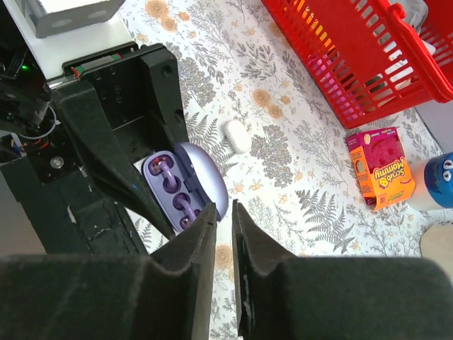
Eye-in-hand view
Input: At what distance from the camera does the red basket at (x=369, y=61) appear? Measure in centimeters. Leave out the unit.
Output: 47.0
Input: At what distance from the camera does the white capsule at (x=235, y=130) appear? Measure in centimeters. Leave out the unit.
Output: 52.5
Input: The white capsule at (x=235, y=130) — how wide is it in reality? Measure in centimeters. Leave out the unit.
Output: 3.8
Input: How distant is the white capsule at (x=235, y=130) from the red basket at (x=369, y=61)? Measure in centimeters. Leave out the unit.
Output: 25.8
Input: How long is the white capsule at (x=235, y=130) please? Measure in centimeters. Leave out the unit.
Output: 6.7
